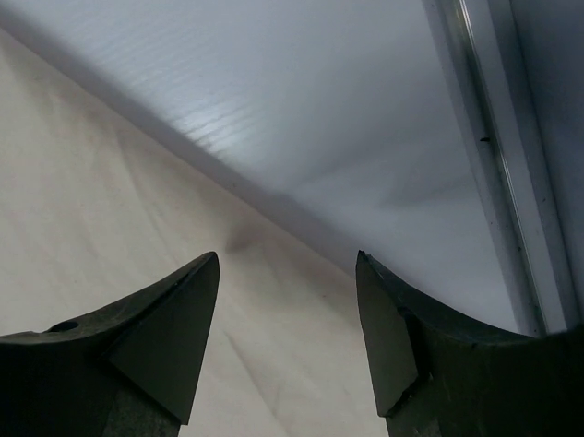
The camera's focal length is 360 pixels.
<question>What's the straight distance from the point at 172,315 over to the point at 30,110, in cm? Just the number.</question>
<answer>14.0</answer>
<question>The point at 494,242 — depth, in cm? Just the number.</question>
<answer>16.9</answer>
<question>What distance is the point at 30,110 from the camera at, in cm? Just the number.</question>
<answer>17.1</answer>
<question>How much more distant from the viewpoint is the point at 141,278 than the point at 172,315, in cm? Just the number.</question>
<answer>10.1</answer>
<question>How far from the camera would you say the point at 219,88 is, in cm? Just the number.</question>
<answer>15.7</answer>
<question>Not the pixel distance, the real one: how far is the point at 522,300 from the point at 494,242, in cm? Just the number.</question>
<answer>3.8</answer>
